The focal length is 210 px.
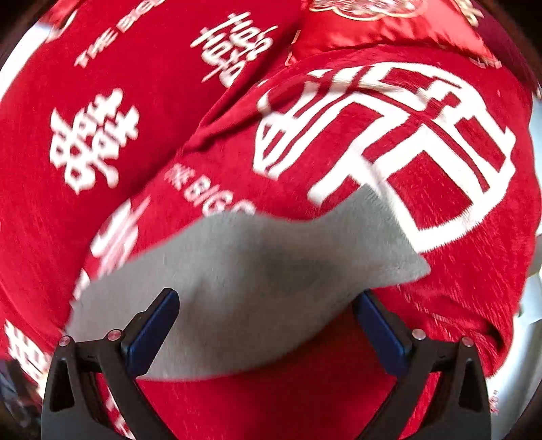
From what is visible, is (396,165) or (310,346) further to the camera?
(396,165)

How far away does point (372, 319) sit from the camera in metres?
0.083

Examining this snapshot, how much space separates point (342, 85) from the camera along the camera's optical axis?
172 mm

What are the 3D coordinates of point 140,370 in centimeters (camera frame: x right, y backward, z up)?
(-5.0, -5.8, -5.6)

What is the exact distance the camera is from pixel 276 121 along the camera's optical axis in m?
0.234

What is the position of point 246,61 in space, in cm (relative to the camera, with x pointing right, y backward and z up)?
(-4.0, -31.3, 33.6)

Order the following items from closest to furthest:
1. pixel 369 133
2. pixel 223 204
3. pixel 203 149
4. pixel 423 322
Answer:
1. pixel 423 322
2. pixel 369 133
3. pixel 223 204
4. pixel 203 149

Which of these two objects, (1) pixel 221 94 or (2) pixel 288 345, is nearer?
(2) pixel 288 345

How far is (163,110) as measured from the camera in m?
0.307

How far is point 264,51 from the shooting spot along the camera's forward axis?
0.990ft

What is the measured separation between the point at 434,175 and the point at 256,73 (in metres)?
0.378

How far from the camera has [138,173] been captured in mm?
337

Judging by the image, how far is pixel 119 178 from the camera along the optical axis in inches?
12.30

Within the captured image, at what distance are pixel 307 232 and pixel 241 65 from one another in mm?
393

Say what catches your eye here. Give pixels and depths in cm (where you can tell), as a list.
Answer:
- grey sleeve (254,270): 12.9 cm
- red cover (440,304)

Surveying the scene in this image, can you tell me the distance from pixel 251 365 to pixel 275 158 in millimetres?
197

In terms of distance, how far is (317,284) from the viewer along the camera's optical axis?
4.60 inches

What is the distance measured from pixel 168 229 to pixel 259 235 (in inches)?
5.43
